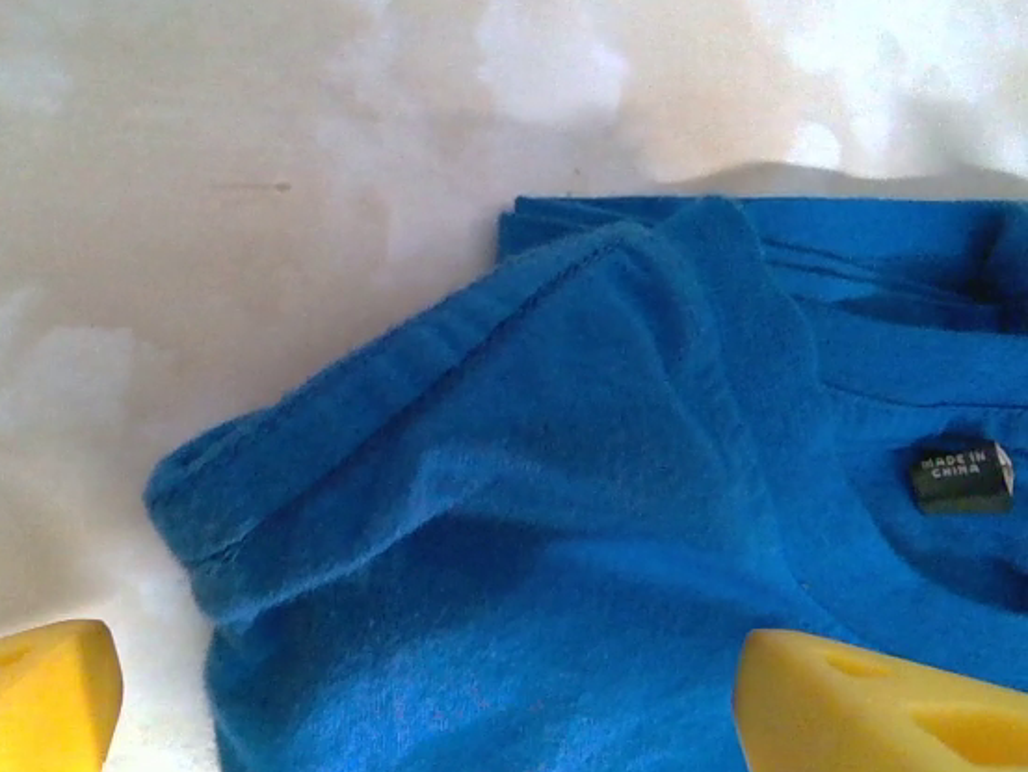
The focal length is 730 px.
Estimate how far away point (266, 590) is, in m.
0.092
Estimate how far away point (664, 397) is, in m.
0.105
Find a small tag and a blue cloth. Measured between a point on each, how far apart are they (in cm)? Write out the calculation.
Small tag: at (967, 479), depth ≈ 13.8 cm
Blue cloth: at (484, 562), depth ≈ 9.9 cm
Difference across the image ≈ 9.6 cm
Depth difference = 13.8 − 9.9 = 3.9 cm
Total distance = √(difference across the image² + depth difference²) = √(9.6² + 3.9²) = 10.4 cm
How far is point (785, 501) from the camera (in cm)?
12.1
